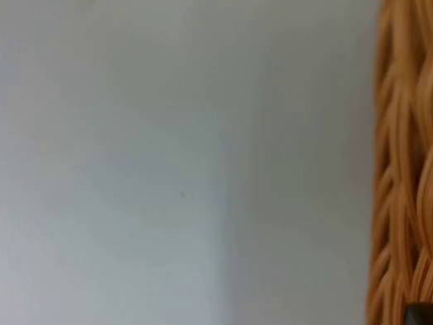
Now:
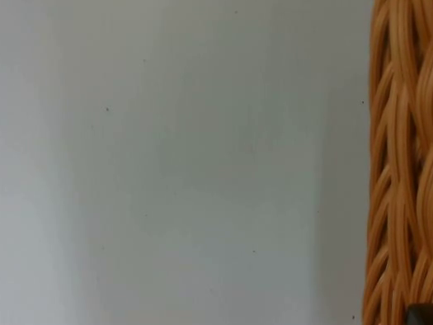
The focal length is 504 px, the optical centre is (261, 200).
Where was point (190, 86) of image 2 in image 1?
[284, 157]
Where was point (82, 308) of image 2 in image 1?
out of view
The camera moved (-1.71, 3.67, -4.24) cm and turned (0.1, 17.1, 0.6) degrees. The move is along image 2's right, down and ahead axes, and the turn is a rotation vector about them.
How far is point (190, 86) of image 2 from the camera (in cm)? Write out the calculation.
Same point in image 1: (284, 157)
Lens distortion: small
Corrected for the turn = (284, 157) rotated by (-0.1, -17.1, -0.6) degrees = (130, 157)
Parallax in y = 157 − 86 = 71 px
Pixels from centre = 157 − 200 = -43 px
Depth = (focal length × move down − pixels from centre × move ahead) ÷ parallax = (504 × 3.67 − (-43) × (-4.24)) ÷ 71 = (1849.68 − 182.32) ÷ 71 = 1667.36 ÷ 71 = 23.5 cm
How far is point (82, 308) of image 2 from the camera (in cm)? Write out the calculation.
Same point in image 1: out of view, so can't triangulate
Estimated depth ≈ 23.1 cm
